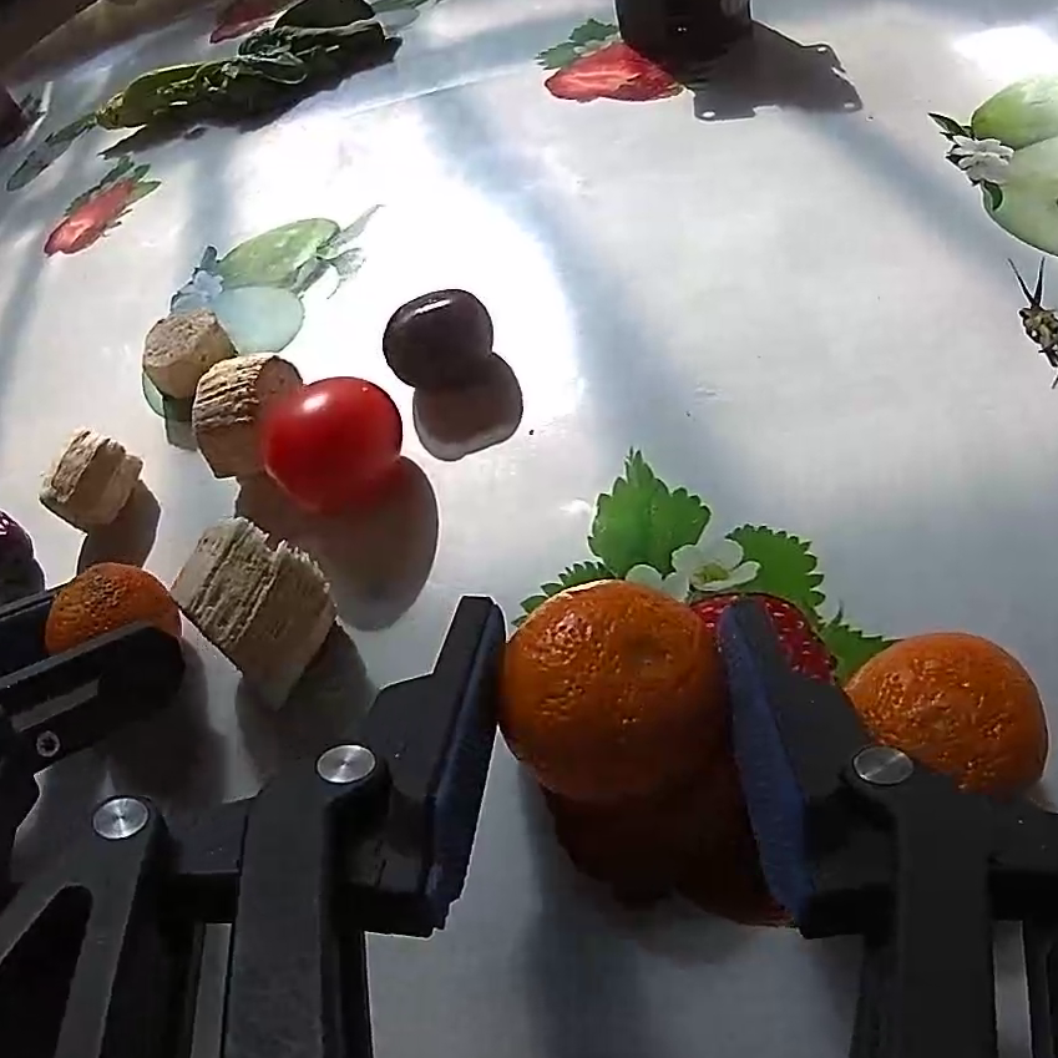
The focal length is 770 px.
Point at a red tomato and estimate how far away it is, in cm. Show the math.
Pixel: (335, 433)
Edges: (315, 383), (352, 506)
Size in pixels = √((352 − 315)² + (506 − 383)²) = 128 px
Actual size ≈ 2.7 cm
Depth = focal length × actual size ÷ size in pixels = 770 × 2.7 ÷ 128 = 16.2 cm
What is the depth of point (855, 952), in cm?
9.2
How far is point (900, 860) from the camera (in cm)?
6.2
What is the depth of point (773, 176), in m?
0.215
